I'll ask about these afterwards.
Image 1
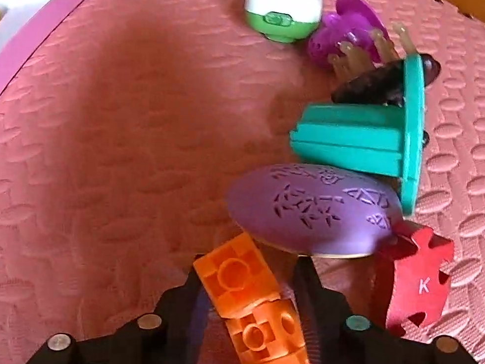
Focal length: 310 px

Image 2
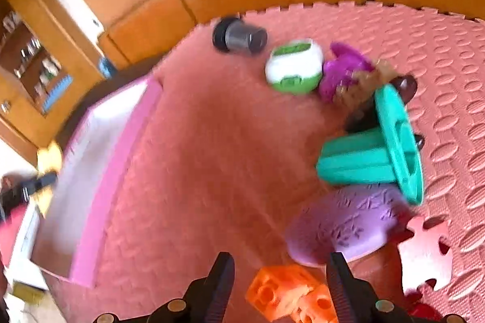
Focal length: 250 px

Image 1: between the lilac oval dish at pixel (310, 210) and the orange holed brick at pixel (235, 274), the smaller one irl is the orange holed brick.
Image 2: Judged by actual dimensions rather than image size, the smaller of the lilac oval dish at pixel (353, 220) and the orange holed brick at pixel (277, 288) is the orange holed brick.
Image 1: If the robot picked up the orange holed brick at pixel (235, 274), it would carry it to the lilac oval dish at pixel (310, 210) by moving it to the right in the frame.
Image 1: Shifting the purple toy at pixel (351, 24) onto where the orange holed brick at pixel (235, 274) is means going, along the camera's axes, 6.7 cm to the left, 12.8 cm down and 6.9 cm back.
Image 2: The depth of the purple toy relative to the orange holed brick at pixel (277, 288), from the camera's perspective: farther.
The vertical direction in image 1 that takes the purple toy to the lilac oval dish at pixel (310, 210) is down.
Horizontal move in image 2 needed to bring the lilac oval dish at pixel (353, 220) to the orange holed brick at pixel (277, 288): left.
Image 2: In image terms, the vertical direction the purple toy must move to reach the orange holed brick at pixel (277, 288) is down.
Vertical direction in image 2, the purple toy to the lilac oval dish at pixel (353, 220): down.
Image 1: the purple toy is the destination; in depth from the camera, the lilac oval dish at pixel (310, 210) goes farther
